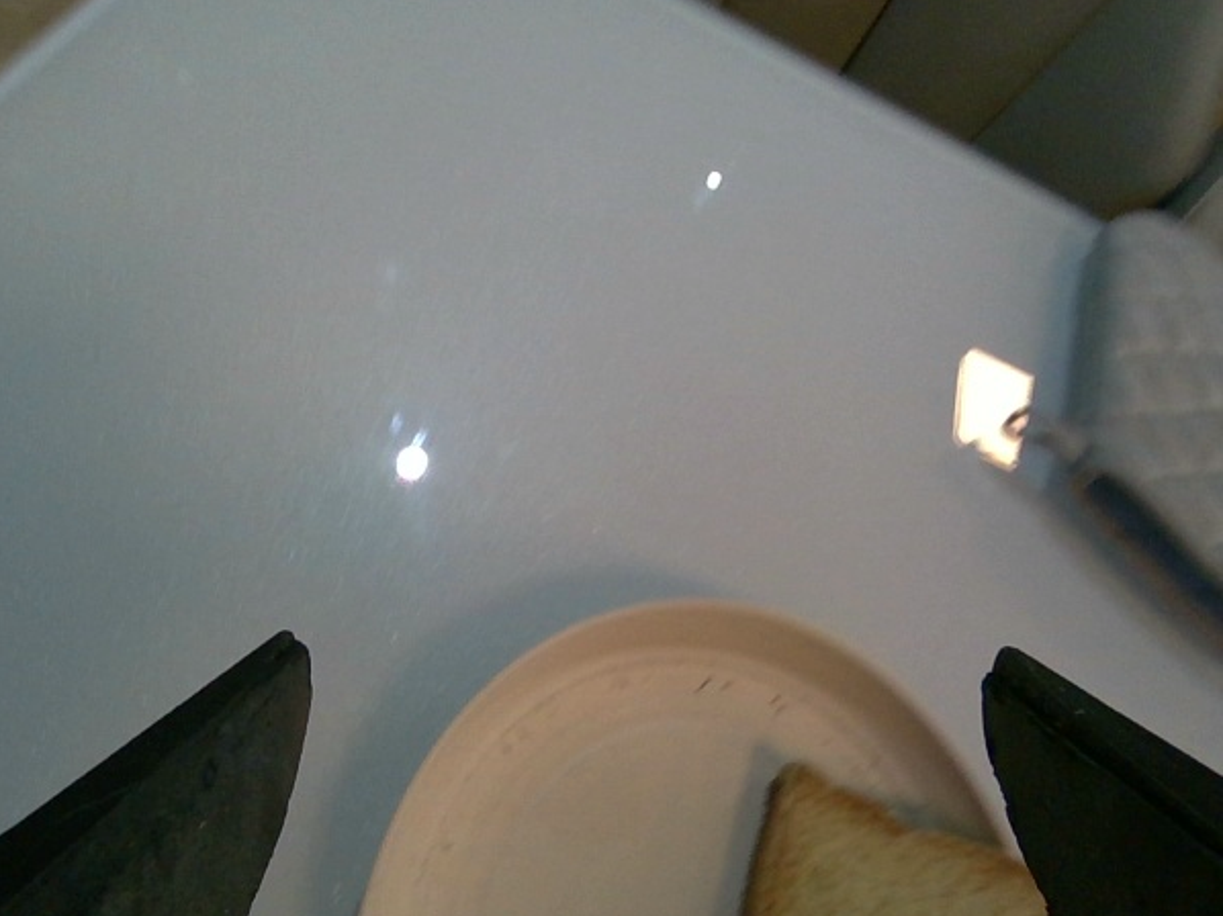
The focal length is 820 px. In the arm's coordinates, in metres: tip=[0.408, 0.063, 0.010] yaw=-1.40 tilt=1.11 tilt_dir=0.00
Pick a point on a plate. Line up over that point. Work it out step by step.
Plate: at (569, 794)
Going straight down, the gripper lands at: (413, 850)
Gap right in the image ≈ 0.050 m
Gap up in the image ≈ 0.022 m
Image right, in the arm's axes = (cos(yaw), sin(yaw)) = (cos(-1.40), sin(-1.40)) = (0.170, -0.985)
Image up, in the arm's axes = (-sin(yaw), cos(yaw)) = (0.985, 0.170)
Move = gap right · image right + gap up · image up = 0.050 · (0.170, -0.985) + 0.022 · (0.985, 0.170) = (0.030, -0.046) m
New position = tip + move = (0.408, 0.063) + (0.030, -0.046) = (0.438, 0.017) m
Distance to move = √(0.030² + (-0.046)²) = 0.055 m
Lined up before moving (within 0.02 m)? 0.055 ≥ 0.02, so no
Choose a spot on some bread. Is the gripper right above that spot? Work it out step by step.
Bread: at (896, 894)
Going straight down, the gripper lands at: (413, 850)
Gap right in the image ≈ 0.147 m
Gap up in the image ≈ -0.007 m
Image right, in the arm's axes = (cos(yaw), sin(yaw)) = (cos(-1.40), sin(-1.40)) = (0.170, -0.985)
Image up, in the arm's axes = (-sin(yaw), cos(yaw)) = (0.985, 0.170)
Move = gap right · image right + gap up · image up = 0.147 · (0.170, -0.985) + (-0.007) · (0.985, 0.170) = (0.018, -0.146) m
New position = tip + move = (0.408, 0.063) + (0.018, -0.146) = (0.426, -0.083) m
Distance to move = √(0.018² + (-0.146)²) = 0.147 m
Lined up (within 0.02 m)? 0.147 ≥ 0.02, so no
